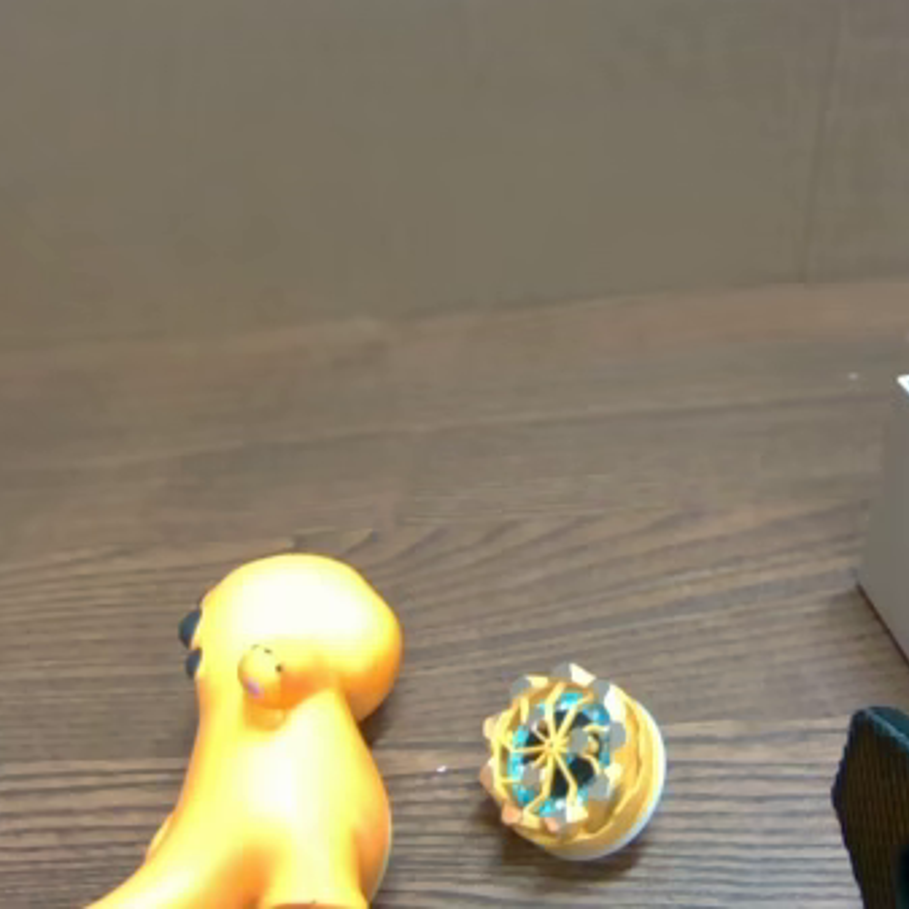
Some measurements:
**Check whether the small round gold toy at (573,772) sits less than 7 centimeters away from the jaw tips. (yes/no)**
no

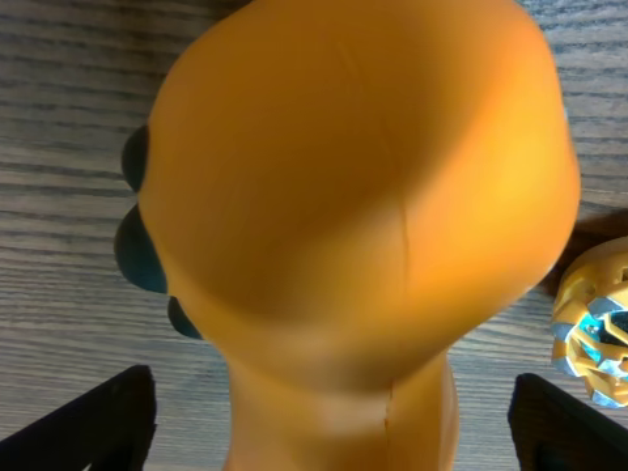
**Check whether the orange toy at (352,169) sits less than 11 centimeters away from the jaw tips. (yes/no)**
yes

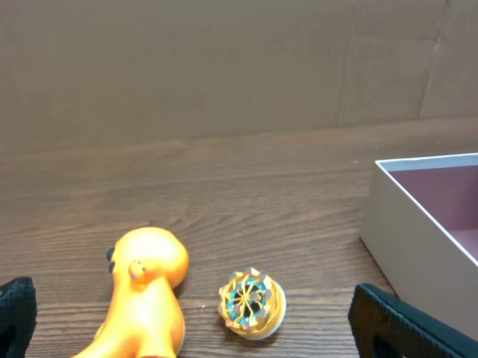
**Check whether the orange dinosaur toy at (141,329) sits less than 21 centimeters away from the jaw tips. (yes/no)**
yes

